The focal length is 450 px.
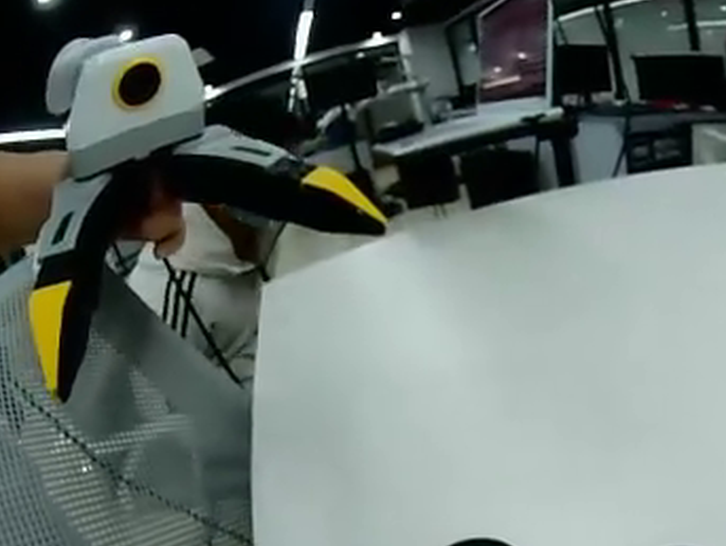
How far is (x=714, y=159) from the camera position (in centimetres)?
140.7

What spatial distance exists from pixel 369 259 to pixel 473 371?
0.902 ft

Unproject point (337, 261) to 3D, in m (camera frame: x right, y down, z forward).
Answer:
(-0.031, -0.015, 0.549)

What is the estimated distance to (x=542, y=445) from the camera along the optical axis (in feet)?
0.61

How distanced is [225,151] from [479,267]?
0.26 metres

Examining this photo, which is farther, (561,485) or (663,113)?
(663,113)

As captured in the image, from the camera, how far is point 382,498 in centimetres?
19.0

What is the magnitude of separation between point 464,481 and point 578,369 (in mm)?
100

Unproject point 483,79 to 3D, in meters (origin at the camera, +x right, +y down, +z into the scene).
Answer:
(0.218, -0.407, 0.836)

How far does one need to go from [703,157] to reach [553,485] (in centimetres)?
200.0

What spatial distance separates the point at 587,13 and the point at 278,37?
294.2 centimetres

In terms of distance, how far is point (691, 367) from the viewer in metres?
0.20

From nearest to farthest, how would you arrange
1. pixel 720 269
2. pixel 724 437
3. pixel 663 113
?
pixel 724 437
pixel 720 269
pixel 663 113

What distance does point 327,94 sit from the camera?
331.8 cm

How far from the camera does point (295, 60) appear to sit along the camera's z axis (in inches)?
177.35

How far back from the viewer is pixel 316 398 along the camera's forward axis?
0.28m

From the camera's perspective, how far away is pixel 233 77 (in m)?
4.59

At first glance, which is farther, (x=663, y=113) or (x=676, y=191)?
(x=663, y=113)

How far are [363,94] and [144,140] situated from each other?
3.38 meters

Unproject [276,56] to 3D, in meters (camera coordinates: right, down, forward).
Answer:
(-1.046, -2.393, 4.452)

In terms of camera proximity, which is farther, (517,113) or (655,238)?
(517,113)

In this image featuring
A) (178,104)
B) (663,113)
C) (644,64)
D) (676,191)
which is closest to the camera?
(178,104)

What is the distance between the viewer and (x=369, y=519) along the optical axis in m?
0.18
